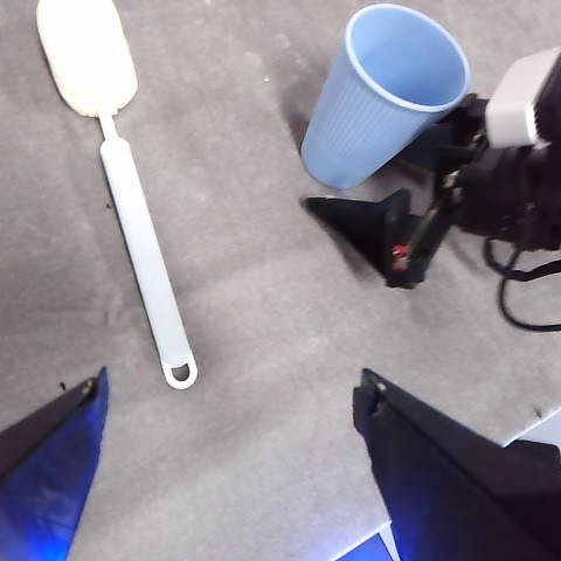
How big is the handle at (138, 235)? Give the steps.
Physical size: about 17.0 cm
Opposite edges: (109, 136), (185, 388)
Apparent size = sqrt((185 - 109)^2 + (388 - 136)^2) = 263 px
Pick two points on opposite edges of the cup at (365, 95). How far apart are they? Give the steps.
Physical size: about 7.0 cm
Opposite edges: (327, 81), (432, 122)
Apparent size = sqrt((432 - 327)^2 + (122 - 81)^2) = 113 px
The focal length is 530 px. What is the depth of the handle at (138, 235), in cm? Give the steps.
Depth = focal length * physical size / apparent size = 530 * 17.0 / 263 = 34.3 cm
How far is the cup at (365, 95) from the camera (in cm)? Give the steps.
Depth = focal length * physical size / apparent size = 530 * 7.0 / 113 = 32.8 cm
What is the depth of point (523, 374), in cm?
38.3
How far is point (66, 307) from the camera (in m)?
0.318
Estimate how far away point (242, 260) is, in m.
0.362
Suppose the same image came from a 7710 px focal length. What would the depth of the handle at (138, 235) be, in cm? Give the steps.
Depth = focal length * physical size / apparent size = 7710 * 17.0 / 263 = 498.4 cm
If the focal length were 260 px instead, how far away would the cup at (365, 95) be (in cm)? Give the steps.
Depth = focal length * physical size / apparent size = 260 * 7.0 / 113 = 16.1 cm
